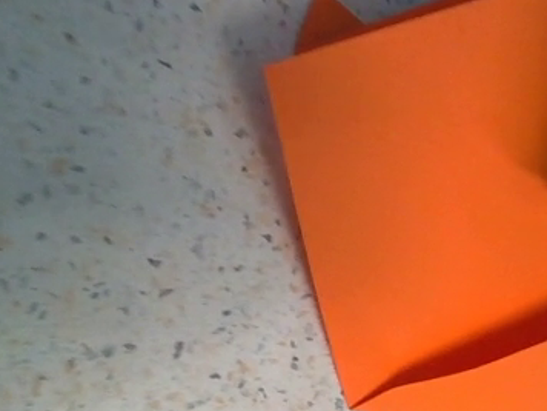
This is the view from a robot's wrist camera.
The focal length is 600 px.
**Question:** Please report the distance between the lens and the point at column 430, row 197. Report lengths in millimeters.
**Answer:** approximately 161mm

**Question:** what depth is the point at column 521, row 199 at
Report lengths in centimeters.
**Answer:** approximately 17.1cm

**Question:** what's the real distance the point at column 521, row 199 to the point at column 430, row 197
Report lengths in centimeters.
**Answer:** approximately 3.0cm

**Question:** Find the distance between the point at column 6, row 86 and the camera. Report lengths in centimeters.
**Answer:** approximately 11.7cm

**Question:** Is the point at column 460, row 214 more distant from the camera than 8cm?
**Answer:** yes

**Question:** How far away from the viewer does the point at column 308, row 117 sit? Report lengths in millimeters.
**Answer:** approximately 143mm

